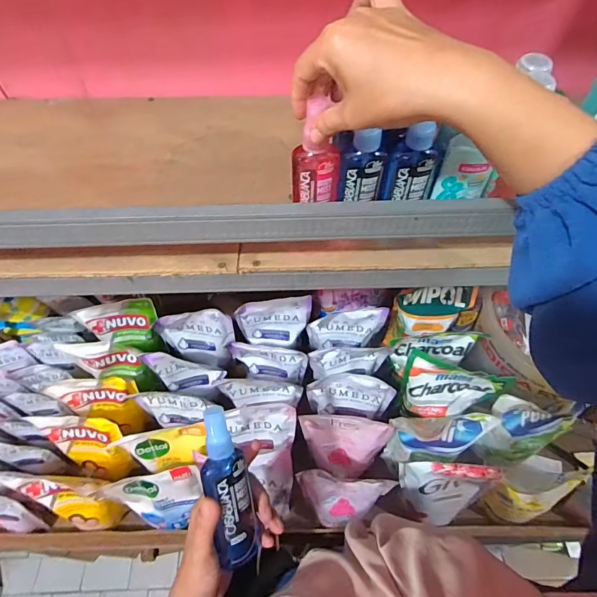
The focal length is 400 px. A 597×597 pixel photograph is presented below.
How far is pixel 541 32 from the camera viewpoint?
1.674 feet

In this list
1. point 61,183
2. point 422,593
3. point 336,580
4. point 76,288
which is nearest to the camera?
point 422,593

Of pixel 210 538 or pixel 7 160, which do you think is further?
pixel 7 160

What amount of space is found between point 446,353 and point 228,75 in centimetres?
53.2

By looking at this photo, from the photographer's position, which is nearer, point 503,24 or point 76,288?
point 76,288

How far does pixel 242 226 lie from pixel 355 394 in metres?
0.38

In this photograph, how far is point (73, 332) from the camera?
28.84 inches

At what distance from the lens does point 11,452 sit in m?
0.61

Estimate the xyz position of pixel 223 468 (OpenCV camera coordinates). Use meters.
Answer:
(-0.066, 0.151, 0.358)

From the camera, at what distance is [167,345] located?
2.399 feet

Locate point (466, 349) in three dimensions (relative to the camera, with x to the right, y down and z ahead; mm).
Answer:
(270, 82, 649)

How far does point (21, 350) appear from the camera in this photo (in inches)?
27.67

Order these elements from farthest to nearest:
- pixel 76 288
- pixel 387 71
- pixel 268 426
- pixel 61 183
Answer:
pixel 268 426 > pixel 61 183 > pixel 76 288 > pixel 387 71

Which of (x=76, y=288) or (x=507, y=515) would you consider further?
(x=507, y=515)

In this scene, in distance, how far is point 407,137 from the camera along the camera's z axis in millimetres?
348

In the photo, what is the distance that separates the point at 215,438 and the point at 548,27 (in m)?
0.62

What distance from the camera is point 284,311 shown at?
0.70 m

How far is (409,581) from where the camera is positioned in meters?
0.28

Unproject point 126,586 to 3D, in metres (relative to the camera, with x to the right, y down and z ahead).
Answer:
(-0.535, 0.894, 1.252)

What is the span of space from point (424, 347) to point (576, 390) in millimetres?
382

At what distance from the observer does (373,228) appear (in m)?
0.34

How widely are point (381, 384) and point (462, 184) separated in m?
0.32

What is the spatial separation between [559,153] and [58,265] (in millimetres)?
427
